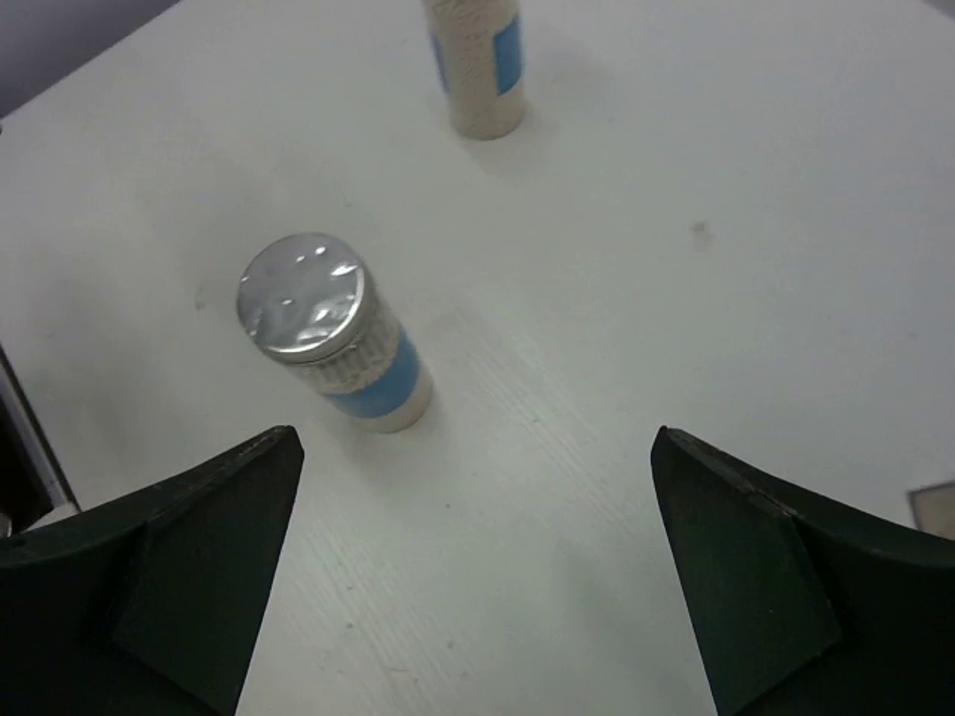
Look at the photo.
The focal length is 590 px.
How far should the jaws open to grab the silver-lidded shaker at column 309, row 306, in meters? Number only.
0.050
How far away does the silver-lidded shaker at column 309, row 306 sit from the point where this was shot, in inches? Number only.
9.5
